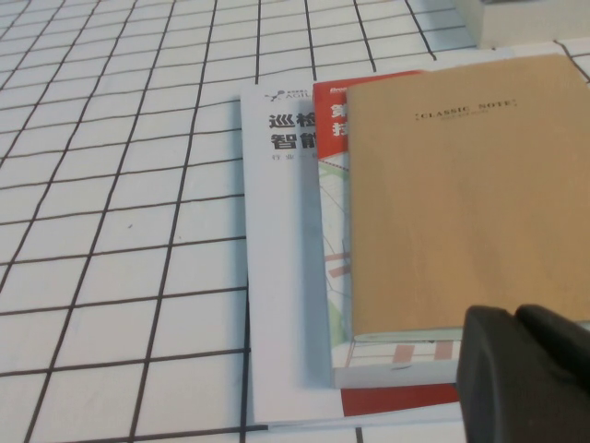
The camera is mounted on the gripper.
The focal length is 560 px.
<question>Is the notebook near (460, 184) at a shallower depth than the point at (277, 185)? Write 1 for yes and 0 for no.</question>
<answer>1</answer>
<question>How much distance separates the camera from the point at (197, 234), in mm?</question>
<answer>357 millimeters</answer>
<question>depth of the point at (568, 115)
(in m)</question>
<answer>0.335 meters</answer>
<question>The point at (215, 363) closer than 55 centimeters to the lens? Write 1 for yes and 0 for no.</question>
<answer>1</answer>
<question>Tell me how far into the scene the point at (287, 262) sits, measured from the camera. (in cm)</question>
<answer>31.4 centimeters</answer>
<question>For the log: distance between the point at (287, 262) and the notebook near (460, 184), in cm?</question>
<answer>10.4 centimeters</answer>
